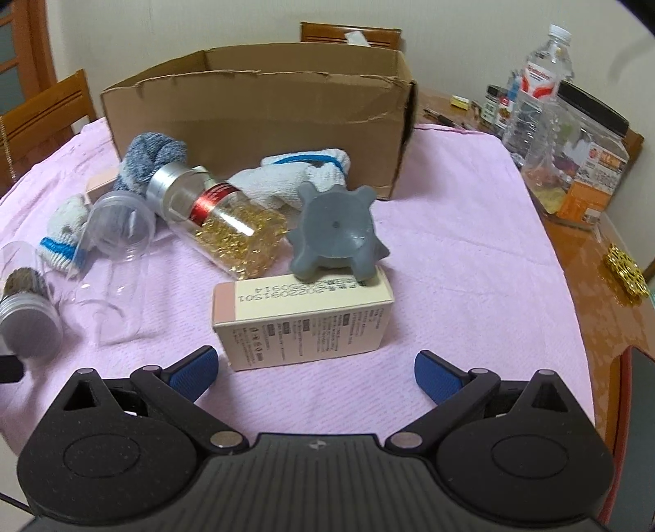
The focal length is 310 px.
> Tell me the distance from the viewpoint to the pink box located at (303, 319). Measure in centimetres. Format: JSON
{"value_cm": 12.6}
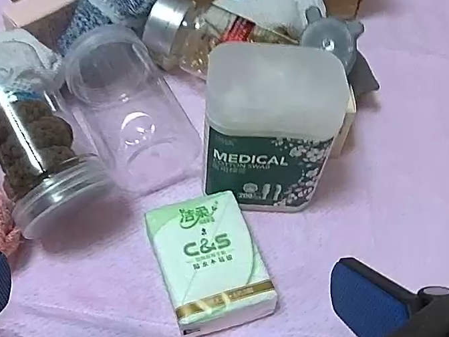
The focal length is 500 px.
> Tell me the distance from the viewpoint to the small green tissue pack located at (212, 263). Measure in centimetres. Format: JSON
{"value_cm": 22.4}
